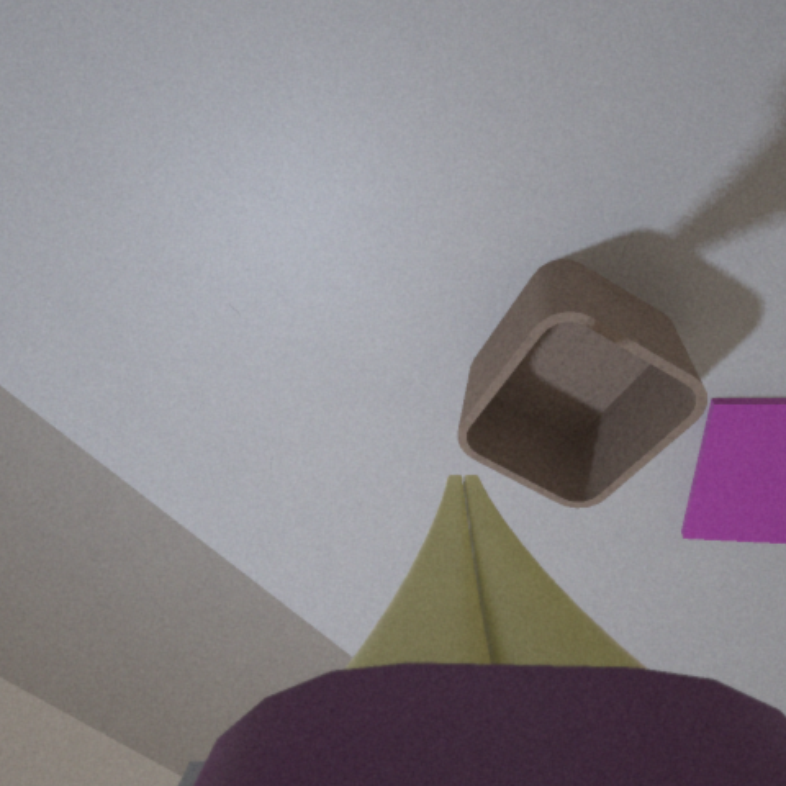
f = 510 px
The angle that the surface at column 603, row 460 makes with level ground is 90 degrees.
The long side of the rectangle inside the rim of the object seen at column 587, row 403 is 3.2 inches.
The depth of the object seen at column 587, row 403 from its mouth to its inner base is 2.2 inches.
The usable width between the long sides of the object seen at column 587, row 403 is 2.9 inches.
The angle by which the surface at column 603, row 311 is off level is 90 degrees.
